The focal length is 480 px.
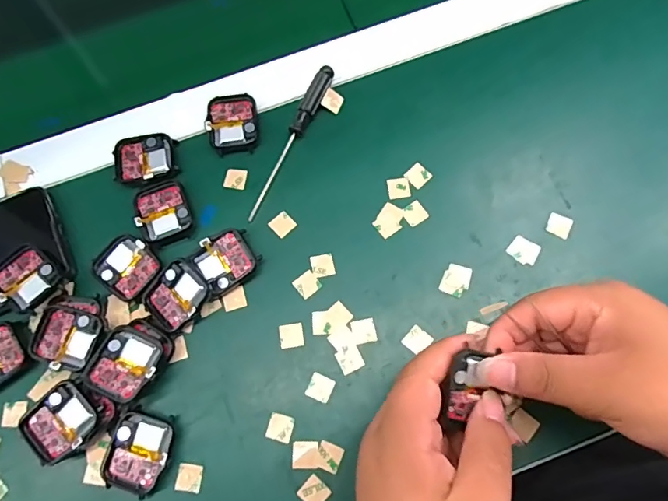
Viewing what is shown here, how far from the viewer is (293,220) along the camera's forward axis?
13.55 inches

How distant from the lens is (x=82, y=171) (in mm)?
356

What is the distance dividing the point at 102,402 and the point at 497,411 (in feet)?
0.767

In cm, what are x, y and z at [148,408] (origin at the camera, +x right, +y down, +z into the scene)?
(-11.9, 10.1, 30.6)

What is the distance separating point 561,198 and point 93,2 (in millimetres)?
753

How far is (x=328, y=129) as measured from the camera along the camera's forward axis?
0.363 meters

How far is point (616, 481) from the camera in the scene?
0.335 m

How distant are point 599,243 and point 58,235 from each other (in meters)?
0.379

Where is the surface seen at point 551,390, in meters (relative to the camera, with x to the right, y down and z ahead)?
(0.109, 0.070, 0.240)

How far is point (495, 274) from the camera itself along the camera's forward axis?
0.326m

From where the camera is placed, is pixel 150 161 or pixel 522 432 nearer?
pixel 522 432

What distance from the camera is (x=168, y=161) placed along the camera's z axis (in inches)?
14.00

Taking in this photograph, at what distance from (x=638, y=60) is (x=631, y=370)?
0.271 metres

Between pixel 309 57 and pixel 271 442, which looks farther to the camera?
pixel 309 57

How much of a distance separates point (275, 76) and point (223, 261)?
153mm

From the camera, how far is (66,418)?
294mm

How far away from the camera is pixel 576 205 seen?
0.338 m

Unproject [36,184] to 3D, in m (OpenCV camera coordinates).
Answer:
(-0.219, -0.049, 0.353)

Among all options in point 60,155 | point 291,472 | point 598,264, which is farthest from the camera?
point 60,155

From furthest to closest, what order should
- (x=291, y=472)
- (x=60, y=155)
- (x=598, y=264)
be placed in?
(x=60, y=155) > (x=598, y=264) > (x=291, y=472)

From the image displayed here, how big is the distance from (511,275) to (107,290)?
0.277m

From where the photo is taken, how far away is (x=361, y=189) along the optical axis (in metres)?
0.350
